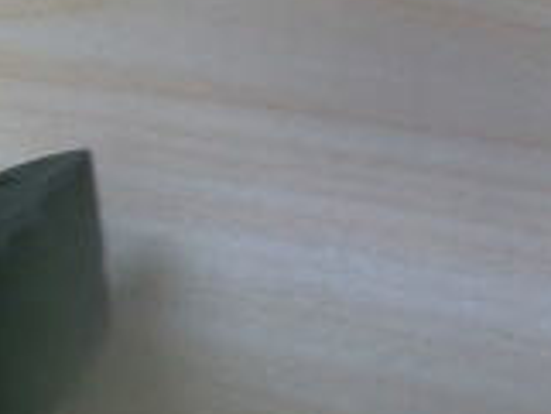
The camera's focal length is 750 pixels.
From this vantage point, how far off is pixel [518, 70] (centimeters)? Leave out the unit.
11.0
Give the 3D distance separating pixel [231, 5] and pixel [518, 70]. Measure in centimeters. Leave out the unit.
4.8
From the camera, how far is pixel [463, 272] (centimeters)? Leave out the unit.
10.0
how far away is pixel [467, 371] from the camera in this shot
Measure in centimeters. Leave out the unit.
9.6
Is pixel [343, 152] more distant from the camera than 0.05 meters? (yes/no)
yes
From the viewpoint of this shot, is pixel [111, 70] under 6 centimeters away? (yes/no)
no
